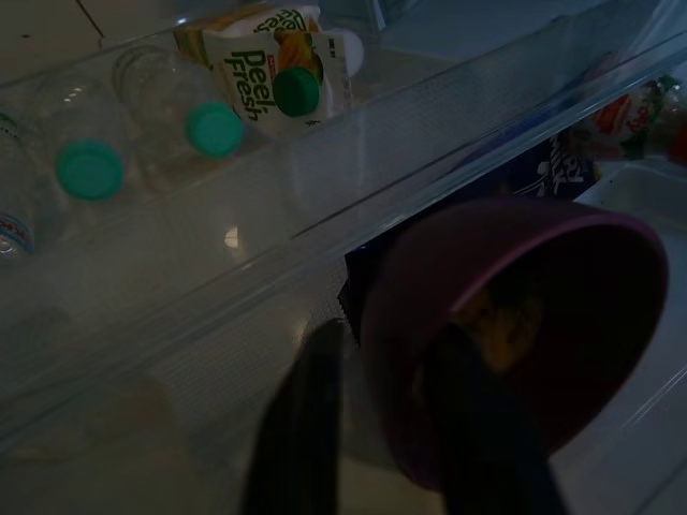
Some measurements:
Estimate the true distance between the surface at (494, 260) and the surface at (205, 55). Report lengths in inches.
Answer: 11.4
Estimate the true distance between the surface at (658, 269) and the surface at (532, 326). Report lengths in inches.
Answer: 2.3
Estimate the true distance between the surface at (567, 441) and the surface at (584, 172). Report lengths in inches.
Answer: 5.9
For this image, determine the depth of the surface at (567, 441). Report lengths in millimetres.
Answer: 168
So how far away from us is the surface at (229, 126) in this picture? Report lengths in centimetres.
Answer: 21.7
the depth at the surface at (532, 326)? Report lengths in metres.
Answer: 0.186
